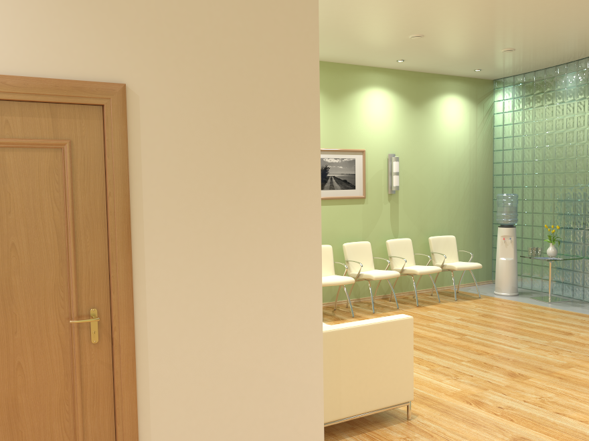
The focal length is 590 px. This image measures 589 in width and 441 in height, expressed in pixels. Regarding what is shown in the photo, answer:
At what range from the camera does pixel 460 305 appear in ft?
26.8

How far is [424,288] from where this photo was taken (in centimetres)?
919

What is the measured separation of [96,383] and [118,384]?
93 mm

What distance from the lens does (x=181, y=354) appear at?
2804 mm

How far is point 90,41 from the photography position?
2538mm

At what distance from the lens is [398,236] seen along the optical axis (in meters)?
8.87

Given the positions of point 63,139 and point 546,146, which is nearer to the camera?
point 63,139

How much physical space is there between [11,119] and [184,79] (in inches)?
30.5

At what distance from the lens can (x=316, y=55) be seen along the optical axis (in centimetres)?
313

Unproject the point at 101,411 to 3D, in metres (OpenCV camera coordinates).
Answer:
(-0.86, 0.86, 2.63)

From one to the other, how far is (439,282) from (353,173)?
7.81ft

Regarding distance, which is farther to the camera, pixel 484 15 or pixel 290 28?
pixel 484 15

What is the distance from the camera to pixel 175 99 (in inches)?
108

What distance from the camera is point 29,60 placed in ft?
7.93

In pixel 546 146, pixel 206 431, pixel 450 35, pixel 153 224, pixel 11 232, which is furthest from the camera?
pixel 546 146

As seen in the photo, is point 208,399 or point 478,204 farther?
point 478,204

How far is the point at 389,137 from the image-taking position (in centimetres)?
870

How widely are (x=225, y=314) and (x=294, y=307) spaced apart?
40cm

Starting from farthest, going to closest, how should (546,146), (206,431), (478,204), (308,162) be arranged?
1. (478,204)
2. (546,146)
3. (308,162)
4. (206,431)

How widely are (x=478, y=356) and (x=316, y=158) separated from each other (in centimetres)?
346

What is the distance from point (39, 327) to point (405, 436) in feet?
8.19

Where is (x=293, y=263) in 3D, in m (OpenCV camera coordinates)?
(-0.01, 0.23, 3.11)

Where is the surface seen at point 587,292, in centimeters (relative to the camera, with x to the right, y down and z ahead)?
(405, 100, 826)
